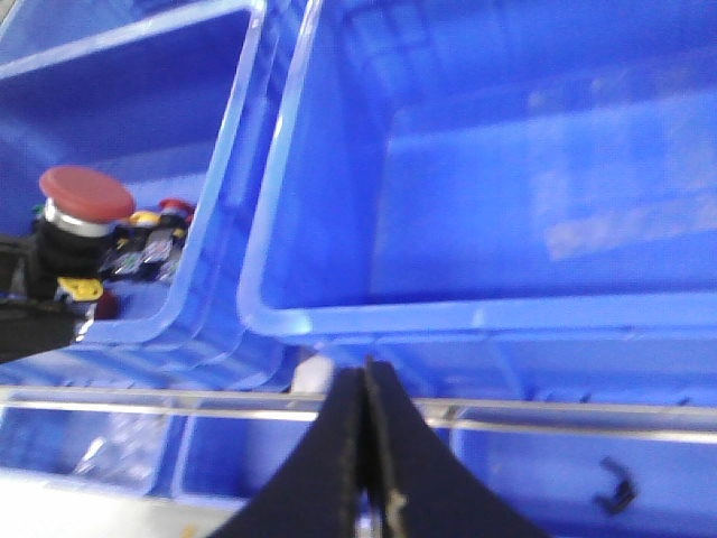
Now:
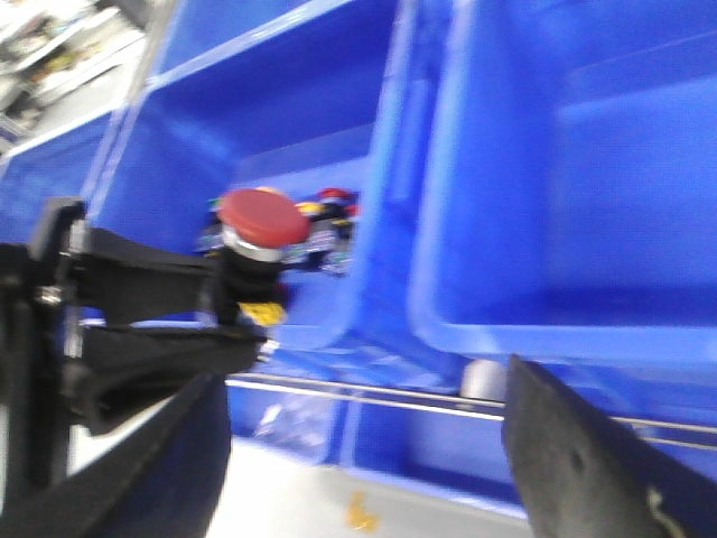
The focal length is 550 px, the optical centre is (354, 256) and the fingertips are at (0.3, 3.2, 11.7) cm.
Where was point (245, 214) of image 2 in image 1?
[67, 187]
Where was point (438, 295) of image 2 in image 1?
[266, 286]
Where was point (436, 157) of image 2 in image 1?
[270, 164]
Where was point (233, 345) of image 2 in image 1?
[47, 319]
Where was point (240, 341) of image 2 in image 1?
[55, 315]
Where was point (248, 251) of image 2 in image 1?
[68, 226]
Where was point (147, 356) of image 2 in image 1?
out of view
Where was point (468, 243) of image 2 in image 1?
[298, 245]
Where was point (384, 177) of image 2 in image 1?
[221, 180]
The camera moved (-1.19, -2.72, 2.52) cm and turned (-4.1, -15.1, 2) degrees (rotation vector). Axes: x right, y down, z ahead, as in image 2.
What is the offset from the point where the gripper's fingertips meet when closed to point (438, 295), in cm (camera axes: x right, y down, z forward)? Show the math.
Same point in image 1: (266, 286)
Lens distortion: small
Without the rotation = (266, 286) rotated by (4.1, 15.1, -2) degrees = (412, 247)
Shift in y = 247 - 295 = -48 px
Pixels from centre = 247 - 256 = -9 px
Depth = (focal length * move down - pixels from centre * move ahead) / shift = (550 * (-2.72) - (-9) * 2.52) / (-48) = (-1496 - (-22.68)) / (-48) = -1473.32 / (-48) = 30.7 cm
Right of the camera = (x - centre x) * depth / focal length = (438 - 354) * 30.7 / 550 = 4.7 cm
Down from the camera = (y - centre y) * depth / focal length = (295 - 256) * 30.7 / 550 = 2.2 cm
Offset = (right, down, depth) - fingertips = (4.7, 2.2, 30.7) - (0.3, 3.2, 11.7) = (4.4, -1.0, 19.0) cm
Between the fingers? no
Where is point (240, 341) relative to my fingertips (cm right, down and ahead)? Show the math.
Same point in image 1: (55, 315)
Lens distortion: small
Without the rotation = (55, 315) rotated by (4.1, 15.1, -2) degrees = (225, 278)
Shift in y = 278 - 341 = -63 px
Pixels from centre = 278 - 256 = 22 px
Depth = (focal length * move down - pixels from centre * move ahead) / shift = (550 * (-2.72) - 22 * 2.52) / (-63) = (-1496 - 55.44) / (-63) = -1551.44 / (-63) = 24.6 cm
Right of the camera = (x - centre x) * depth / focal length = (240 - 354) * 24.6 / 550 = -5.1 cm
Down from the camera = (y - centre y) * depth / focal length = (341 - 256) * 24.6 / 550 = 3.8 cm
Offset = (right, down, depth) - fingertips = (-5.1, 3.8, 24.6) - (0.3, 3.2, 11.7) = (-5.4, 0.6, 12.9) cm
Between the fingers? no
